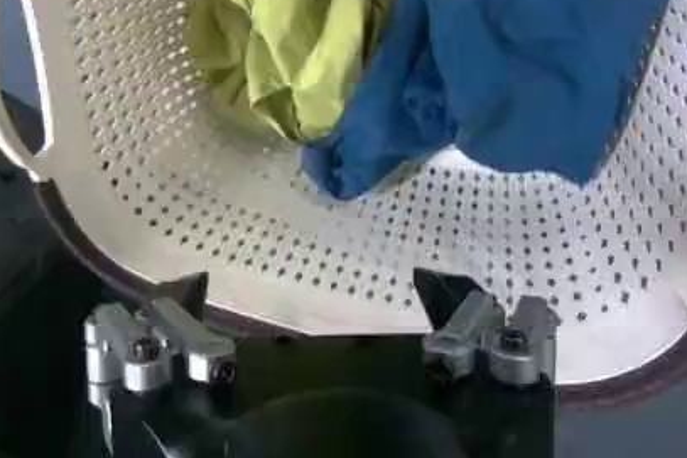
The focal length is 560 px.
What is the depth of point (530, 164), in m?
0.348
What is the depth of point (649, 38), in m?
0.308
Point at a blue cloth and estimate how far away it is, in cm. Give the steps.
Pixel: (502, 71)
Opposite edges: (395, 1), (623, 108)
Apparent size = √((623 - 395)² + (108 - 1)²) = 252 px
Actual size ≈ 14.4 cm
Depth = focal length · actual size / apparent size = 560 · 14.4 / 252 = 32.0 cm
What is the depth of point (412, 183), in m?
0.424
